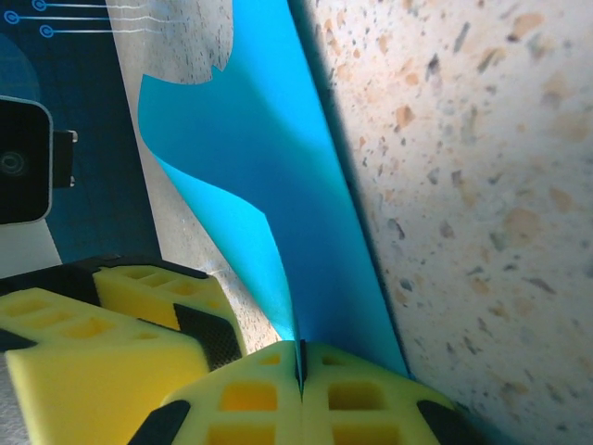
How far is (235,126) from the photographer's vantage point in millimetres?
111

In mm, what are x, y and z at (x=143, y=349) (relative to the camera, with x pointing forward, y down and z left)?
(82, 28, 35)

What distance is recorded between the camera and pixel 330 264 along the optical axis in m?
0.08

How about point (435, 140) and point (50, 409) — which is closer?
point (435, 140)

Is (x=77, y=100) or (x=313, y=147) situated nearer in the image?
(x=313, y=147)

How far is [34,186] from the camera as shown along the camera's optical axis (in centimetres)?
13.1

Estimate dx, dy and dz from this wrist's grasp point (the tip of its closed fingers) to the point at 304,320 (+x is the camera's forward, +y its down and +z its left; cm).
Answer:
(0.7, -0.9, 0.0)

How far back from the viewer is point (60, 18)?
55.4 cm

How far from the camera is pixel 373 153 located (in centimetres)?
6.7

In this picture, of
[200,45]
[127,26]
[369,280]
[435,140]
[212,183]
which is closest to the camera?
[435,140]

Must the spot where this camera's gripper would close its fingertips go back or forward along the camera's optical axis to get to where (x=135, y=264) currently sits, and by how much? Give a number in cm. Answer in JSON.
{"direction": "forward", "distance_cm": 4.8}

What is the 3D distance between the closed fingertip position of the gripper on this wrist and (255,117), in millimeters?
66

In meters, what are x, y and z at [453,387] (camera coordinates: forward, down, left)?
(0.061, 0.028, -0.026)

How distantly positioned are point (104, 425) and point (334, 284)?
0.06m

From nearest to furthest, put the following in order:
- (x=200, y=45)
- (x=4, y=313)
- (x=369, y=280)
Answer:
(x=369, y=280) < (x=4, y=313) < (x=200, y=45)

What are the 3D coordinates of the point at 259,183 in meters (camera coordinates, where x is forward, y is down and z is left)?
(0.106, -0.013, 0.011)

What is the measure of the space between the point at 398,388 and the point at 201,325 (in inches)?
2.32

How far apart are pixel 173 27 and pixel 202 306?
0.15 meters

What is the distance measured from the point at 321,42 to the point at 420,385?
0.07 m

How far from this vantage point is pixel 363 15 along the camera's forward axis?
0.06 m

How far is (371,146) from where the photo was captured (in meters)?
0.07

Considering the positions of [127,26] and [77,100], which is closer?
[127,26]

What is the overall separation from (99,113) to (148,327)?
0.61 metres

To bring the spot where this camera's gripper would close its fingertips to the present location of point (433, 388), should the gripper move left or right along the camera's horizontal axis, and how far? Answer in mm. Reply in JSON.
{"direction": "right", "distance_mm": 23}

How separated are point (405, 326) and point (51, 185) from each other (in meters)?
0.14

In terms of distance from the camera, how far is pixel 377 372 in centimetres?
7.2

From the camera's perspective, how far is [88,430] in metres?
0.08
